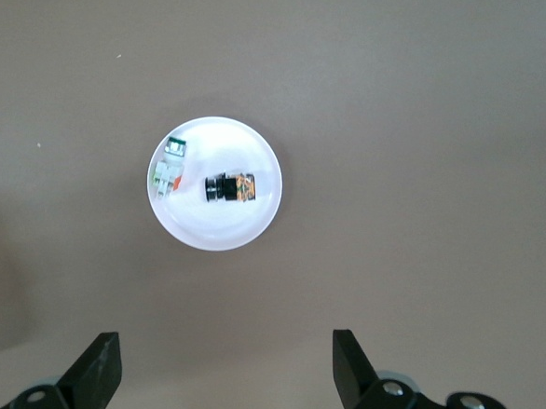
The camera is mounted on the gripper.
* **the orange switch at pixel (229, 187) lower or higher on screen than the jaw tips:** Higher
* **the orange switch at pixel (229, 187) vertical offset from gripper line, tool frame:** Up 4.7cm
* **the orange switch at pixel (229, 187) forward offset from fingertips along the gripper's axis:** 32.6cm
